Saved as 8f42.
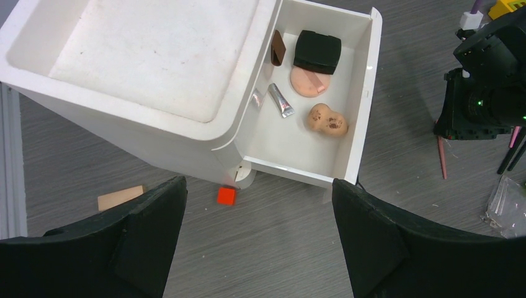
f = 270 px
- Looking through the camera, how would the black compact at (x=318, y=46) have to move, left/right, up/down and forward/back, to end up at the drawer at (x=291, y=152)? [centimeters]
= left by 4.2, down by 15.4 and back by 1.5
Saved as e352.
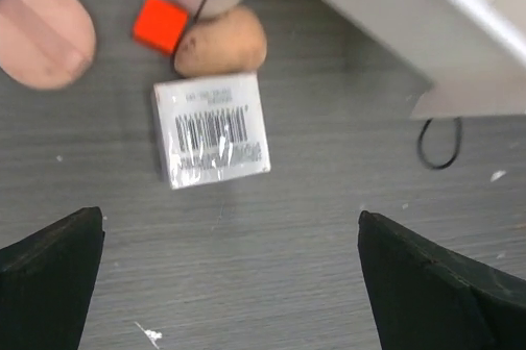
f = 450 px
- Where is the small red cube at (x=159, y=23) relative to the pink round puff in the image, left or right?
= right
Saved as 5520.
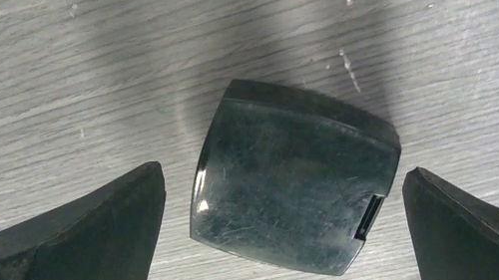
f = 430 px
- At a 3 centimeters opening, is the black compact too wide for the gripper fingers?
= yes
